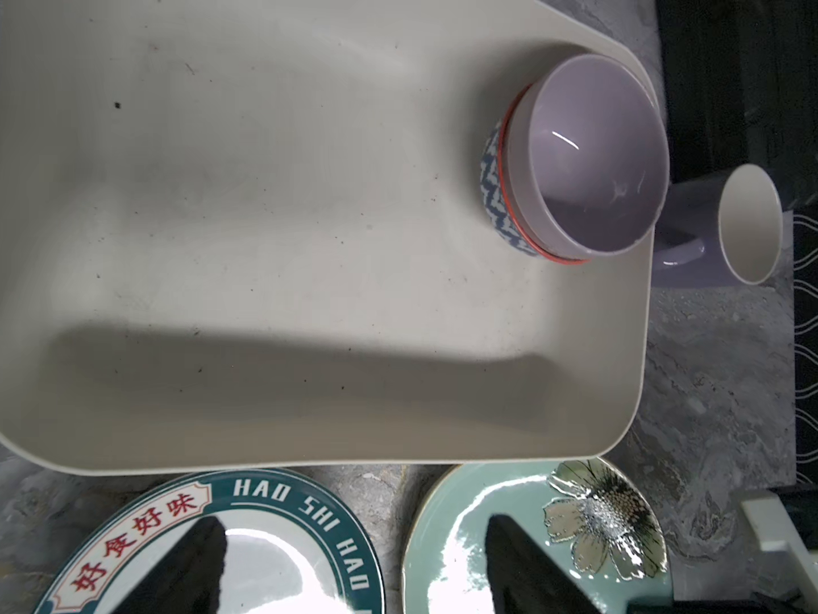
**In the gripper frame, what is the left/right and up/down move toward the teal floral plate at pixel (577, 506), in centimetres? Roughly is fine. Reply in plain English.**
The in-plane displacement from the gripper axis to the teal floral plate at pixel (577, 506) amounts to 18 cm to the right and 17 cm down.

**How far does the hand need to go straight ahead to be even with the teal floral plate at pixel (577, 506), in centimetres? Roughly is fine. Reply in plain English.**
The forward offset of the teal floral plate at pixel (577, 506) from the gripper's fingertips along the tool axis is 15 cm.

